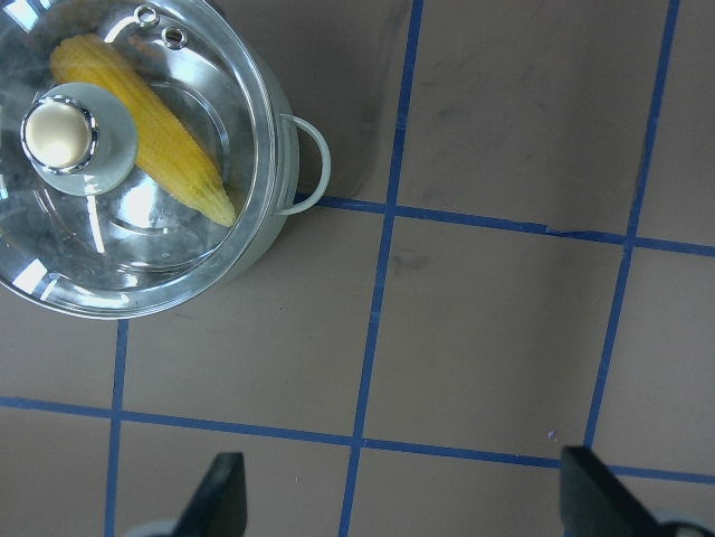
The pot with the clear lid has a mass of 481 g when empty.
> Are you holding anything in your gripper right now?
No, your gripper is open and nothing is between its fingers.
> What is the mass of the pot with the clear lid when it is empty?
The pot has a mass of 481 g when empty.
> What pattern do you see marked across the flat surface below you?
The surface is marked with a grid of blue lines.
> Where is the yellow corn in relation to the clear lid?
The corn is under the clear lid, inside the pot.
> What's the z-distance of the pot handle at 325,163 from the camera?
370 mm
